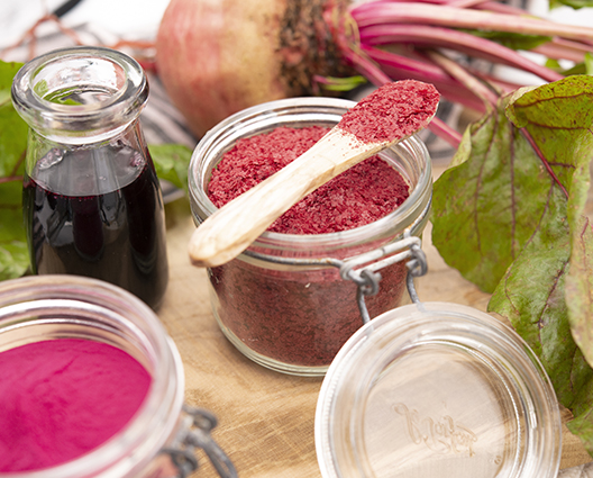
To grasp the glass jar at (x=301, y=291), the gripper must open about 9 cm.
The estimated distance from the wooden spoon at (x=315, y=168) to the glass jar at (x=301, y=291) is 4 cm.
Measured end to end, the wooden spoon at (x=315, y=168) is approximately 9 cm.
